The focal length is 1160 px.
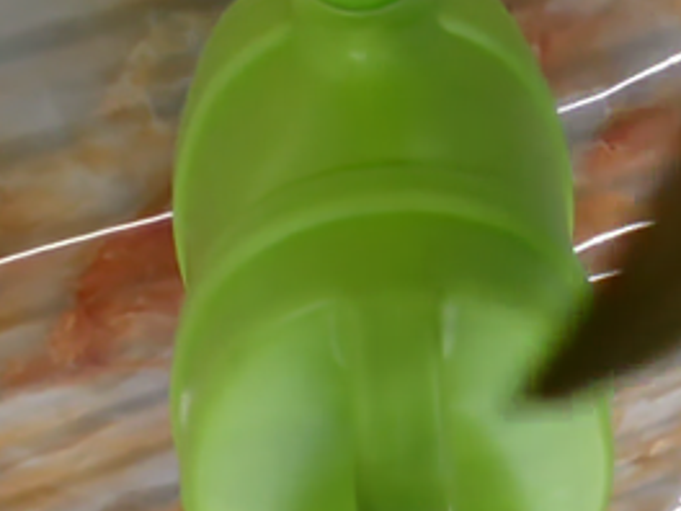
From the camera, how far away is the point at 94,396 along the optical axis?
513 mm

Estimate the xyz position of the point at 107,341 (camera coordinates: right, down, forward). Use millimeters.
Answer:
(-96, 36, 490)

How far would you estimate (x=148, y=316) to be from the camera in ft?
1.59

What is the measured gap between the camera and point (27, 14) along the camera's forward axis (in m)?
0.37

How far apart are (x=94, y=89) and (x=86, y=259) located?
0.267 feet

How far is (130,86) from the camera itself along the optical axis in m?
0.40

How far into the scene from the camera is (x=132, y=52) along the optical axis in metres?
0.39

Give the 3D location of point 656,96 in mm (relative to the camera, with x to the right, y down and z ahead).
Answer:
(135, -68, 490)

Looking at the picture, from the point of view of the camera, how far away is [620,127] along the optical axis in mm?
498

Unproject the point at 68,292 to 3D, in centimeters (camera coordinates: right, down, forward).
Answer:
(-10.5, 1.5, 46.1)

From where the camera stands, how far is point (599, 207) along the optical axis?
534mm

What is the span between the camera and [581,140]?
0.49 meters

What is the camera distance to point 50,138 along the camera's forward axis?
1.327 feet

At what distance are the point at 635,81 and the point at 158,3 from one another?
0.677 feet
